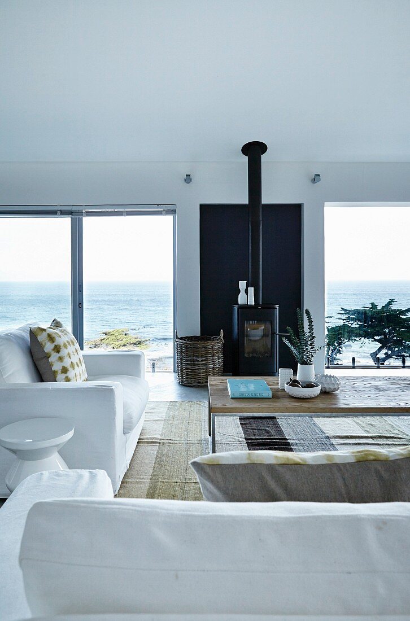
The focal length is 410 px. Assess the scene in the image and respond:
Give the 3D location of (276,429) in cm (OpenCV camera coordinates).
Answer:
(53, 88, 304)

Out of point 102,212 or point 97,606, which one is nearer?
point 97,606

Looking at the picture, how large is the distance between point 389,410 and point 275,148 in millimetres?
3470

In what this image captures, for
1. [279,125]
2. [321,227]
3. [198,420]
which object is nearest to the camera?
[198,420]

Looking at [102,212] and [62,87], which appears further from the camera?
[102,212]

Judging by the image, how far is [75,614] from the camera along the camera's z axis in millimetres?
492

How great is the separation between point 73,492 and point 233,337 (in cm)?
384

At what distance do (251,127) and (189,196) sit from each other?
3.70 ft

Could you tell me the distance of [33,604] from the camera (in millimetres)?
499

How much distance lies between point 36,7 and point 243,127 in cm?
216

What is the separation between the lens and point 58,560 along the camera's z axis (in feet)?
1.62

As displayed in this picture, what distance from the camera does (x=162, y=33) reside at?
3.04 metres

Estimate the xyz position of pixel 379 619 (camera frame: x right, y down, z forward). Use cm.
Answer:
(21, 37, 49)

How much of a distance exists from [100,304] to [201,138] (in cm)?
235

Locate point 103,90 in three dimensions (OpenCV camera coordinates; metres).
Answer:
(-0.91, -1.98, 3.69)

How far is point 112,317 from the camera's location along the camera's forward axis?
17.5 ft

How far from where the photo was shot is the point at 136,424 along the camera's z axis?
2465 millimetres

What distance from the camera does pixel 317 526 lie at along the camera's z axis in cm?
53

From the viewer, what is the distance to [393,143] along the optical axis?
4559 millimetres

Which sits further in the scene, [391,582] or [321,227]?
[321,227]

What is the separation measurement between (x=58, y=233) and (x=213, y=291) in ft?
6.82

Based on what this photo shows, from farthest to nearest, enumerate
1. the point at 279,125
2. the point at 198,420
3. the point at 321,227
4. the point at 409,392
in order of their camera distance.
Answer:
the point at 321,227
the point at 279,125
the point at 198,420
the point at 409,392

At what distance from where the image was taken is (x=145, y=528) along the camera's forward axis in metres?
0.52
